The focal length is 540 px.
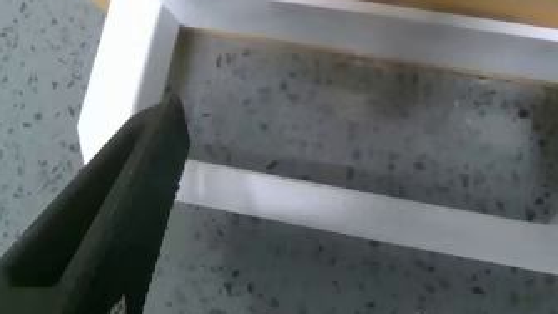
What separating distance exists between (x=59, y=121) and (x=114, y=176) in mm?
97

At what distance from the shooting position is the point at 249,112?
0.586ft

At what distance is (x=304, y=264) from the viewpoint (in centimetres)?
16.6

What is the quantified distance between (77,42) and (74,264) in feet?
0.424

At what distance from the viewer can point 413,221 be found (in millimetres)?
131

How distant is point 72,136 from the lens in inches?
7.43

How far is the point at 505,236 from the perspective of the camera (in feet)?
0.411

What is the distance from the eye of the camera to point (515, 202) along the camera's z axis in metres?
0.157

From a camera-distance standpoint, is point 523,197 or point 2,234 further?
point 2,234

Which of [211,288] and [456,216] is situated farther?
[211,288]

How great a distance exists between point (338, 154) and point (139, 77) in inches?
2.47

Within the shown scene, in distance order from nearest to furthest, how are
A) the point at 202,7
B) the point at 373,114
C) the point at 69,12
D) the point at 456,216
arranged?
1. the point at 456,216
2. the point at 202,7
3. the point at 373,114
4. the point at 69,12

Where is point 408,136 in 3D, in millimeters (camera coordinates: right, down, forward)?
(41, -7, 167)

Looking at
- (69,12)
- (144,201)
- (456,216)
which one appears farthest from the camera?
(69,12)

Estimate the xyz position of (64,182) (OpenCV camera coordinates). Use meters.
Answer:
(-0.069, 0.008, 0.186)

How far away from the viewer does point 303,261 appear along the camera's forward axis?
16.6 cm

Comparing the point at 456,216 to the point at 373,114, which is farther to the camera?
the point at 373,114

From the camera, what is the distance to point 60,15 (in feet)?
0.653

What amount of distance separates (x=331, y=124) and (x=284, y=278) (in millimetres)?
50

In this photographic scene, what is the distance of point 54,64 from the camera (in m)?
0.196

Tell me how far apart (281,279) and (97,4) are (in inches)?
4.13

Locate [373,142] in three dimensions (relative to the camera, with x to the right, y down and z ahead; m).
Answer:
(0.030, -0.004, 0.169)
